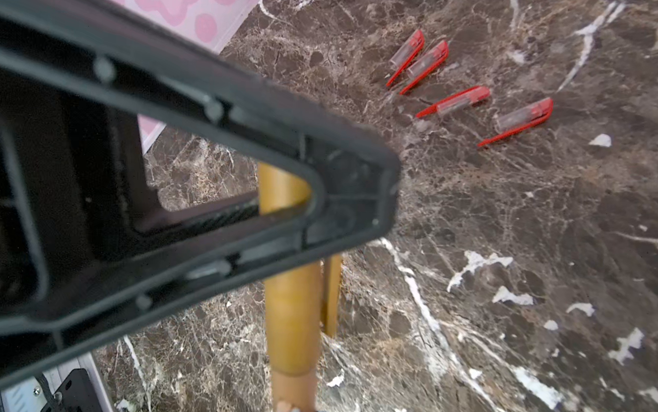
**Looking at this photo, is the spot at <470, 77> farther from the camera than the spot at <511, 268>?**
Yes.

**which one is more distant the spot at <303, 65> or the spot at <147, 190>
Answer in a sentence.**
The spot at <303, 65> lies farther out.

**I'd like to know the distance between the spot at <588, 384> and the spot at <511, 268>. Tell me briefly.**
Just about 6.7 centimeters.

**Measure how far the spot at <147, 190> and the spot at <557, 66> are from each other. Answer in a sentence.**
That's roughly 29.0 centimeters.

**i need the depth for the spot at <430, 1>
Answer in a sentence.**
I'd say 32.0 centimeters.

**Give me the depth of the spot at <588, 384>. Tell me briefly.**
Roughly 20.1 centimeters from the viewpoint.

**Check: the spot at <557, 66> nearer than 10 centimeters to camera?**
No.

